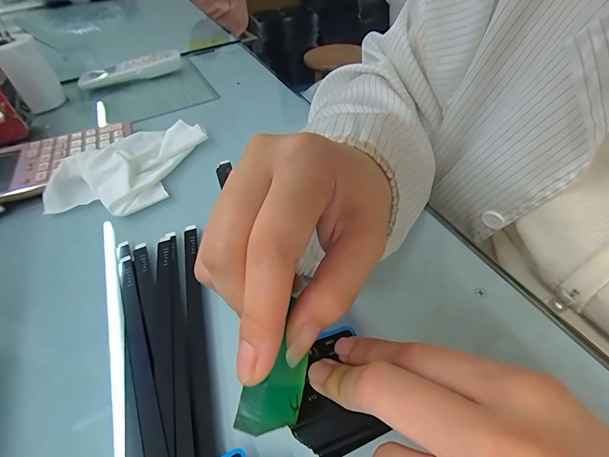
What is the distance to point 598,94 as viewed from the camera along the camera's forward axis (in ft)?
0.576

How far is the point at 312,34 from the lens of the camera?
205.5cm

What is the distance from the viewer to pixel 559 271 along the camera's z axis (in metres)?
0.233

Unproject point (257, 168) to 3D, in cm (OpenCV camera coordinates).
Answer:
(-1.8, -2.3, 13.1)

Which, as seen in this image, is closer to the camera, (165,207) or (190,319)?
(190,319)

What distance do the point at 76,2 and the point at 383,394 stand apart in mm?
1794

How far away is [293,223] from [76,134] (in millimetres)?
394

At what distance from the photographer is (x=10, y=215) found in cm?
33.3

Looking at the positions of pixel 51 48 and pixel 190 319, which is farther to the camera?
pixel 51 48

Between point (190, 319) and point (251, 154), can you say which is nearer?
point (251, 154)

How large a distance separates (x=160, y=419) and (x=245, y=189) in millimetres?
137

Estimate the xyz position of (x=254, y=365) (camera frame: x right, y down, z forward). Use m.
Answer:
(-0.017, 0.047, 0.117)

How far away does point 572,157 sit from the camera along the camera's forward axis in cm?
20.9

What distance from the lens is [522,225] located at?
253mm

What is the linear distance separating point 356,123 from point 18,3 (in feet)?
6.345

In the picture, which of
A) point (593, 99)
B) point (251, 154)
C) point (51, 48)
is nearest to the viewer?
point (251, 154)

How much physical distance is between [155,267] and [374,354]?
0.614 ft

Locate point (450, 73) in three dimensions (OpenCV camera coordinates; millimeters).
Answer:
(113, -120, 265)

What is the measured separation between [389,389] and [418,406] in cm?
1.1

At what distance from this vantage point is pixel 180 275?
254 millimetres

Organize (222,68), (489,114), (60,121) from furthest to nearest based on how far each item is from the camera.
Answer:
(222,68)
(60,121)
(489,114)

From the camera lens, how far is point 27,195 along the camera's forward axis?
1.121 feet

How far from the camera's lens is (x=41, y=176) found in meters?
0.345
